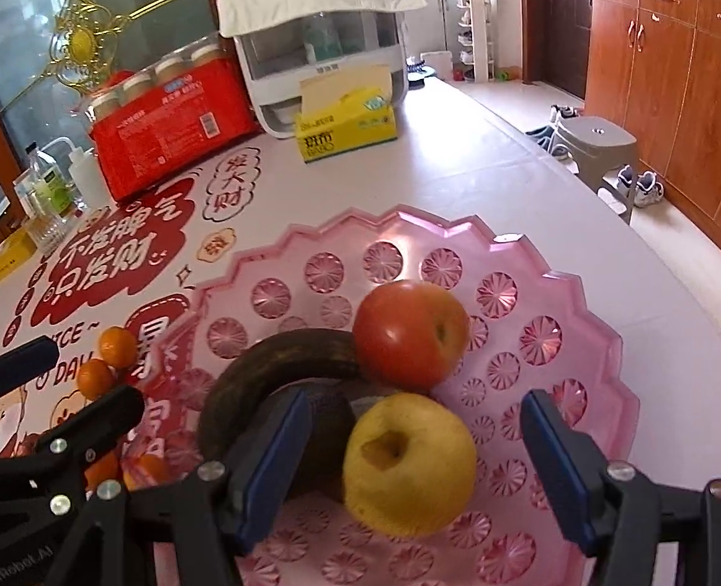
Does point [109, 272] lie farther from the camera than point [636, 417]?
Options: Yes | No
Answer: Yes
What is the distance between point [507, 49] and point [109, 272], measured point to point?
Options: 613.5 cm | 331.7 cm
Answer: 331.7 cm
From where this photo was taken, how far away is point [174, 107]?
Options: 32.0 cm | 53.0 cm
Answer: 53.0 cm
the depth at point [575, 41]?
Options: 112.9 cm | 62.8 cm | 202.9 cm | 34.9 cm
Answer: 202.9 cm
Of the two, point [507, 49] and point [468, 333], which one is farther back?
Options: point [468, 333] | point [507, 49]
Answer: point [507, 49]
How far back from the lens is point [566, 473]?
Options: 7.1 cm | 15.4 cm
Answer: 7.1 cm
